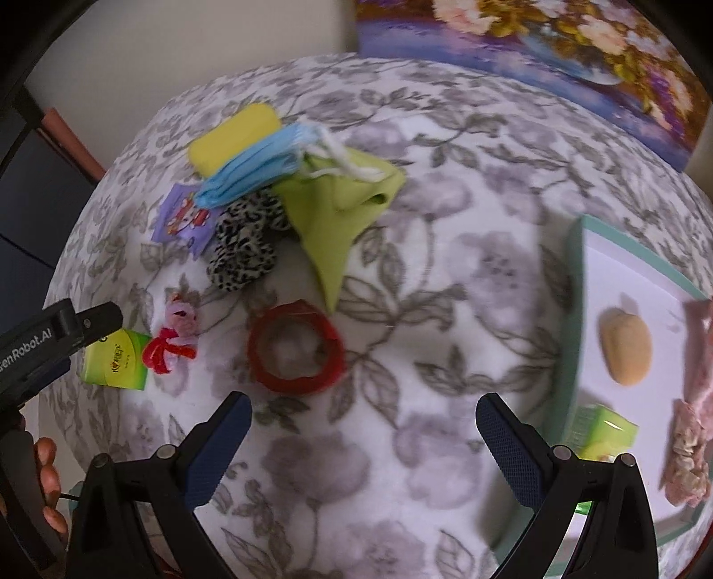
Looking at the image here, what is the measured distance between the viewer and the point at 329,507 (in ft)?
0.432

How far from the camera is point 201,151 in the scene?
20.2cm

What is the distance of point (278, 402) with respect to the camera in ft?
0.507

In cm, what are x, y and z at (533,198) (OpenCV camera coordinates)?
(13.7, -9.1, 17.2)

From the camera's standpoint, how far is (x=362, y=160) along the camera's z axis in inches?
6.59

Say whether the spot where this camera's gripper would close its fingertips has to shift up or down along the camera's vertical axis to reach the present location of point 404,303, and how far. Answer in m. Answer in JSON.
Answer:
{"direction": "up", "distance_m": 0.043}

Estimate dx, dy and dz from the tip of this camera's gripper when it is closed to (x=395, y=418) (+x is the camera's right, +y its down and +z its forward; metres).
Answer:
(0.018, 0.022, 0.015)

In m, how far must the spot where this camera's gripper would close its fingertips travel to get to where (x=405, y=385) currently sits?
0.031

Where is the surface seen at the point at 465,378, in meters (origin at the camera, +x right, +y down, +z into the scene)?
(0.059, 0.037, 0.145)

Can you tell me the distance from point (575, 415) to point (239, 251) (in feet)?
0.772

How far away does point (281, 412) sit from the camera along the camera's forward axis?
0.501ft

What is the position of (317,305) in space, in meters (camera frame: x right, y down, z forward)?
(-0.027, -0.005, 0.169)

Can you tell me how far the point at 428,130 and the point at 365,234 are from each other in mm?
126

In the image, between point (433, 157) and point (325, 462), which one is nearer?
point (325, 462)

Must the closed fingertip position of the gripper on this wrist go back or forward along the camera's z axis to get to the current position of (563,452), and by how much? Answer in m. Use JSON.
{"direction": "back", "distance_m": 0.068}

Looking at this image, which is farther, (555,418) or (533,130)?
(533,130)

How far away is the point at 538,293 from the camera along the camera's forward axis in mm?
152

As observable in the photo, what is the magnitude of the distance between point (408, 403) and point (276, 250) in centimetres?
13.5

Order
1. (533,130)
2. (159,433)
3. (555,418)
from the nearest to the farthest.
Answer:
(555,418)
(159,433)
(533,130)

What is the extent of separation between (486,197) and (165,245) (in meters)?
0.283

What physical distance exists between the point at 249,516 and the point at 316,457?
0.070m

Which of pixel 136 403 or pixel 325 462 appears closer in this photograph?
pixel 325 462

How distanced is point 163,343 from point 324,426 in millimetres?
126

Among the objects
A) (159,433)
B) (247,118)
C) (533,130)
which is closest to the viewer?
(159,433)

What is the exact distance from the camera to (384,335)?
0.158m

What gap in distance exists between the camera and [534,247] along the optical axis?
161 mm

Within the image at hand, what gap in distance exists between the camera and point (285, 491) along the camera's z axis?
0.451ft
